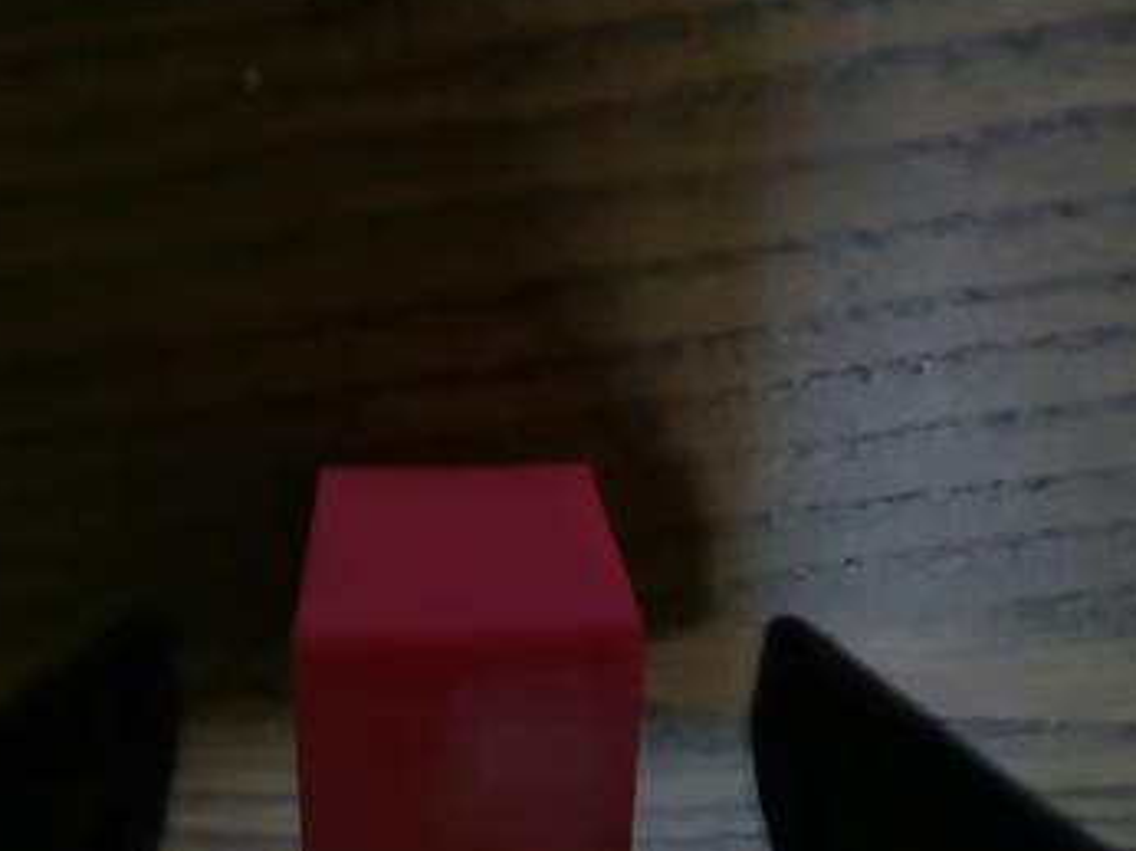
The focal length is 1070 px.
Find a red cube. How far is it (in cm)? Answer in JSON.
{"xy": [467, 642], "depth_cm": 7.6}
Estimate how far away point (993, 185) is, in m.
0.099
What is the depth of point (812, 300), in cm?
10.1
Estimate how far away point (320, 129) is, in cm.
9.4
